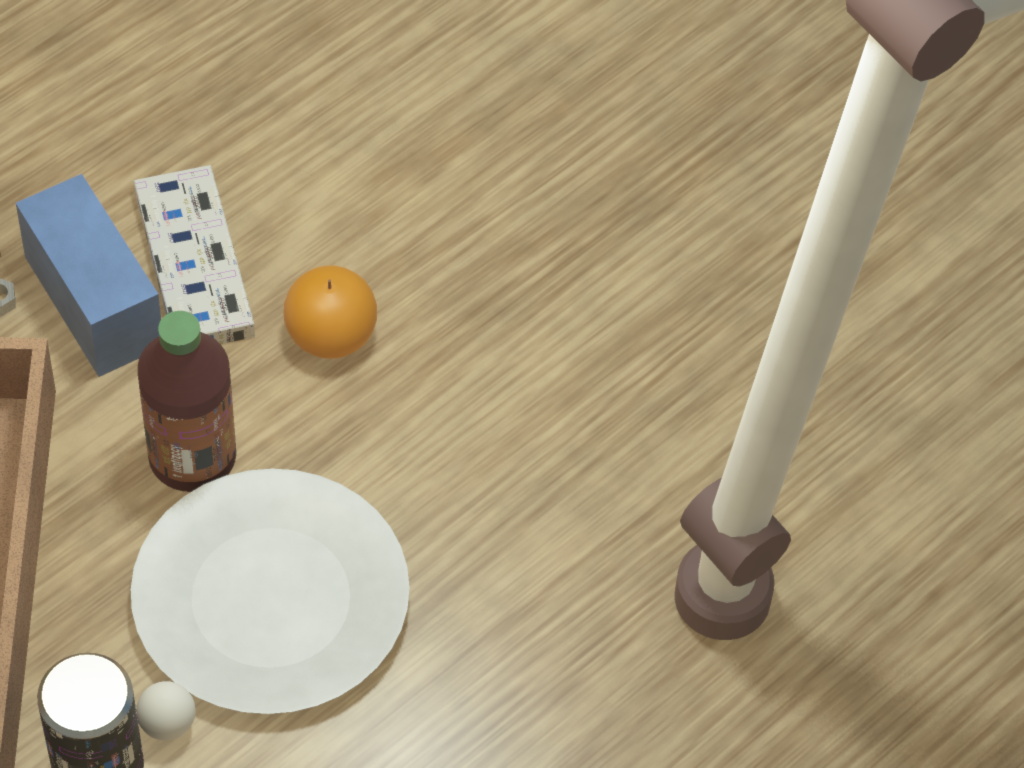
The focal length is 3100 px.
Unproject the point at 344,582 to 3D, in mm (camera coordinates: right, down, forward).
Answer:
(-126, 149, 2328)

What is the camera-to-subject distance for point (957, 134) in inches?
101.48

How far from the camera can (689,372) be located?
2.443 meters

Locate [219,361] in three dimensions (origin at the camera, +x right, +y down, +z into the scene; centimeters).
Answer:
(-21.5, -1.7, 227.4)

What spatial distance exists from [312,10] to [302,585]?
0.555 meters

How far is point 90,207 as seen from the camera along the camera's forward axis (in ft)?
7.930

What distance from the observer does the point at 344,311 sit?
7.837ft

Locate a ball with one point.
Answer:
(165, 711)

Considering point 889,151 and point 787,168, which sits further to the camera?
point 787,168

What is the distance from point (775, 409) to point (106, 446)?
22.59 inches

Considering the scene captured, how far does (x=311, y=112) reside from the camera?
256.7 centimetres

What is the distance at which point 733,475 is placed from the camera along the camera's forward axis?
217.2cm

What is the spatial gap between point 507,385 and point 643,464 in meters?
0.126

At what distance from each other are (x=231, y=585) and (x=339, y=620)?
0.283 ft

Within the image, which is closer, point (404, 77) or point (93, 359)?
point (93, 359)

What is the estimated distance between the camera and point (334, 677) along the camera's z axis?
227.5cm

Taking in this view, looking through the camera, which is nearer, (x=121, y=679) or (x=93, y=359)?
(x=121, y=679)

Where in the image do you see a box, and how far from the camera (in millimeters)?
(194, 252), 2464 millimeters

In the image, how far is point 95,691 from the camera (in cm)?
214.2
